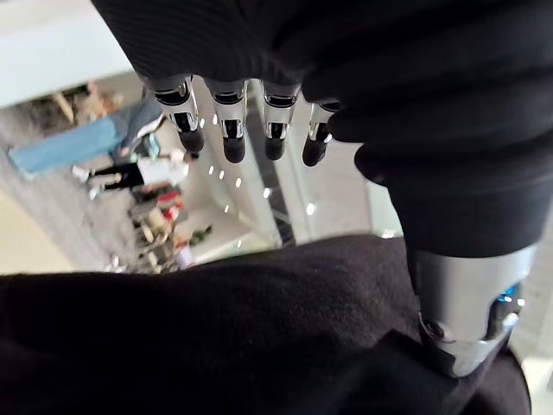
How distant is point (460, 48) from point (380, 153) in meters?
0.026

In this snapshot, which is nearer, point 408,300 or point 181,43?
point 181,43

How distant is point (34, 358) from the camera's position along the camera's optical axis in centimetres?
8.3

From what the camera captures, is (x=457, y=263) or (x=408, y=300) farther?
(x=408, y=300)

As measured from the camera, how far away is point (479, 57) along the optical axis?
44mm

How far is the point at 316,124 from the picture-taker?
166 millimetres

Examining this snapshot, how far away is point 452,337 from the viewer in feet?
0.267

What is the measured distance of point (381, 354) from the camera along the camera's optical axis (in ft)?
0.278

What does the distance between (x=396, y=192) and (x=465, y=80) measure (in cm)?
2.8

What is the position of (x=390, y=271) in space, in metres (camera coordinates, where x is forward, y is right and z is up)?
(0.124, 0.050, -0.026)

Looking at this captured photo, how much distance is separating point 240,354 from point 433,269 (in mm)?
64

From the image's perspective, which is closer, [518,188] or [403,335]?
[518,188]

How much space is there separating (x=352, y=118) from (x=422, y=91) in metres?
0.016

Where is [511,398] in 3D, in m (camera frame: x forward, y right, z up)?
(0.141, 0.124, -0.099)

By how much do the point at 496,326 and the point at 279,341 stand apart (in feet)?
0.217

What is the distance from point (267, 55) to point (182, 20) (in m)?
0.022

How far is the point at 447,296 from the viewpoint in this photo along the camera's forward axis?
7.4cm

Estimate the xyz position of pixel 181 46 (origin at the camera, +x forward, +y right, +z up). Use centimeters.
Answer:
(7.3, -2.9, 4.8)

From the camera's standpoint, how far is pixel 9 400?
73 millimetres

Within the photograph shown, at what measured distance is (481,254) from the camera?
0.063 meters

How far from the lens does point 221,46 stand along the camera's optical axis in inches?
2.78

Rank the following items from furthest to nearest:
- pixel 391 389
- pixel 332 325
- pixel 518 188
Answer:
pixel 332 325
pixel 391 389
pixel 518 188

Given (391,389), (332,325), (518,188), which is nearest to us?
(518,188)
